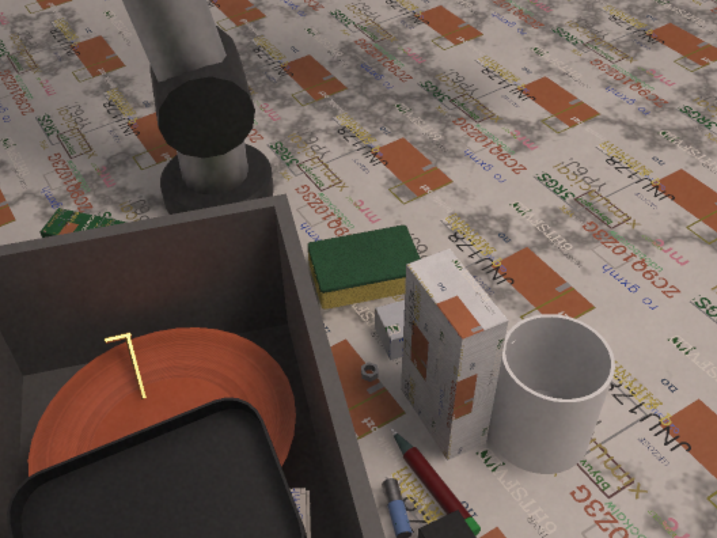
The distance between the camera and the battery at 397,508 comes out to 71.0 cm.
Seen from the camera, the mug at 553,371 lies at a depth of 77.9 cm.
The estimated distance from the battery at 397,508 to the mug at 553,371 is 19.5 cm.
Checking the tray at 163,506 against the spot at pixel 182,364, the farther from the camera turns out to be the spot at pixel 182,364.
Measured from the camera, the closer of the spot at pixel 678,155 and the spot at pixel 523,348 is the spot at pixel 523,348.
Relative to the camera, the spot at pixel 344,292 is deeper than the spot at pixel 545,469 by 12.3 cm.
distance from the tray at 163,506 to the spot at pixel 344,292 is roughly 32.9 cm
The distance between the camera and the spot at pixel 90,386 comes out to 75.5 cm.
